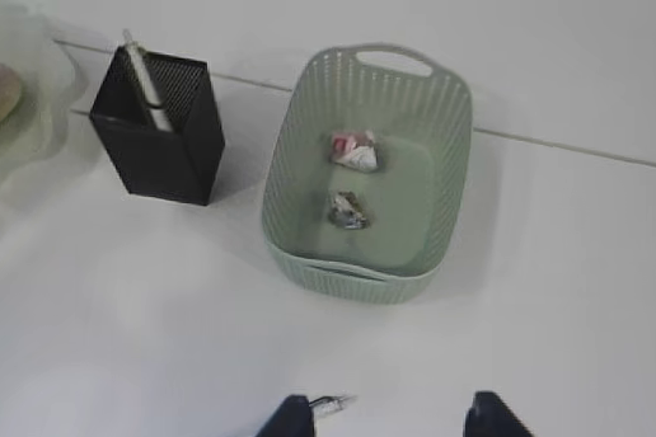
[INFO] Euclidean distance to the pen located at <327, 405> from fingertips: 39.5 centimeters
